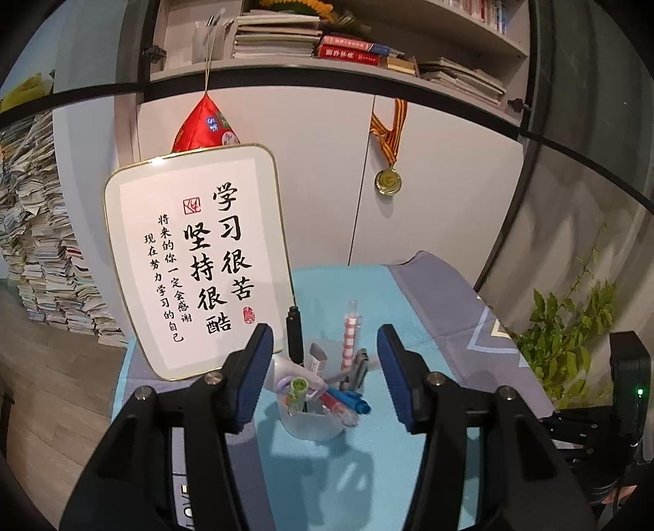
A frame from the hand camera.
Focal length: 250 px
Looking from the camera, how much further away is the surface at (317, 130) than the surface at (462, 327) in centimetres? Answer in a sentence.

Along the viewing axis, the surface at (317, 130) lies beyond the surface at (462, 327) by 11.5 cm.

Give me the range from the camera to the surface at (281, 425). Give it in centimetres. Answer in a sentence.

The picture puts the surface at (281, 425) at a depth of 21.9 cm.

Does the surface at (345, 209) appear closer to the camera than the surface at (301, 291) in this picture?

nope

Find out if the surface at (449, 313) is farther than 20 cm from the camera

yep

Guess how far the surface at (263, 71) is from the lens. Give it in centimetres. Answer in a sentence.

The estimated depth of the surface at (263, 71) from the camera is 38.1 cm.

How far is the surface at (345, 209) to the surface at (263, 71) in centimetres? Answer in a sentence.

As the crow flies, the surface at (345, 209) to the surface at (263, 71) is 37.2 cm.

